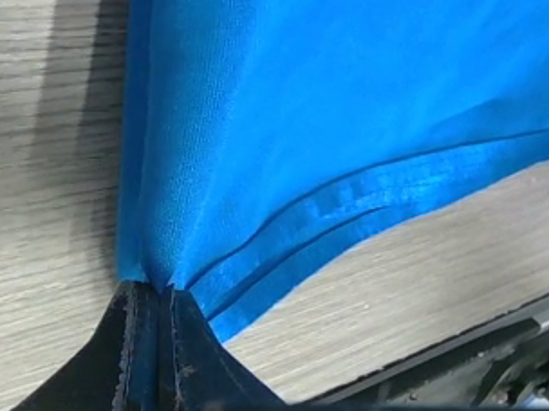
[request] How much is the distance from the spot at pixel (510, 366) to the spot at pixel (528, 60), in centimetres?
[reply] approx. 29.0 cm
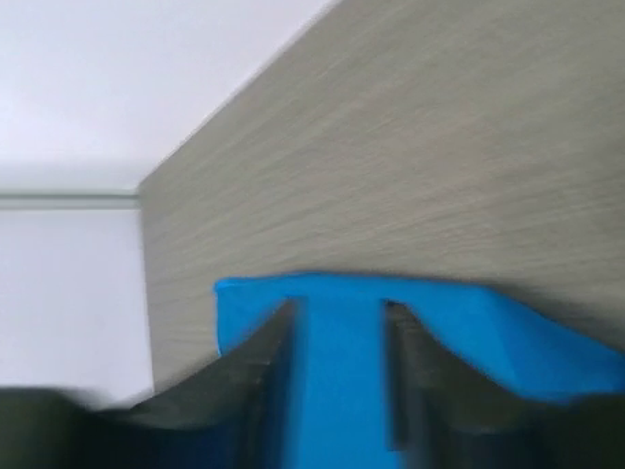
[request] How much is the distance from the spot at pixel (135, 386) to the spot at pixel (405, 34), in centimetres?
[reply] approx. 79.4 cm
